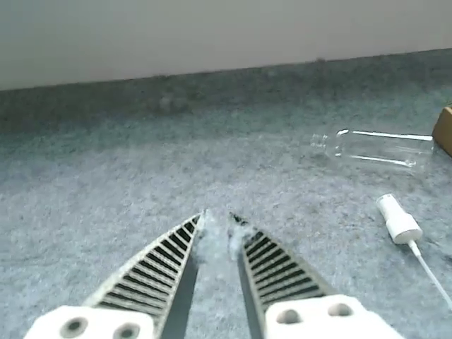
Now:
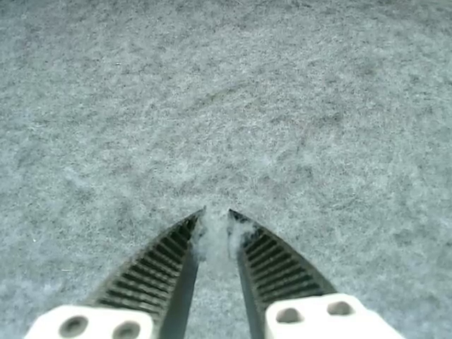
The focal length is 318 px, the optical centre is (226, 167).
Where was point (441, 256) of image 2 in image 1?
out of view
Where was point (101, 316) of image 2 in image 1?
on the gripper
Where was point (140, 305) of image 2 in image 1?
on the gripper
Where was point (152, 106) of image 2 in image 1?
hidden
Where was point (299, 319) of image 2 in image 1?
on the gripper
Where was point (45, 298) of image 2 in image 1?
out of view
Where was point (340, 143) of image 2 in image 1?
hidden
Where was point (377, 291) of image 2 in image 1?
out of view
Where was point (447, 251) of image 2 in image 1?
out of view
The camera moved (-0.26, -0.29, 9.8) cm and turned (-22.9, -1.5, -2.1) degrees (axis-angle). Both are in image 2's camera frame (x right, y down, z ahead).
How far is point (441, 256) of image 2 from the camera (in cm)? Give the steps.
Match in image 1: out of view, so can't triangulate
Estimated depth ~ 15.6 cm
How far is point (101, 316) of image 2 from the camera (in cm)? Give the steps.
Match in image 1: it moves with the camera, so can't triangulate
Estimated depth ~ 7.4 cm
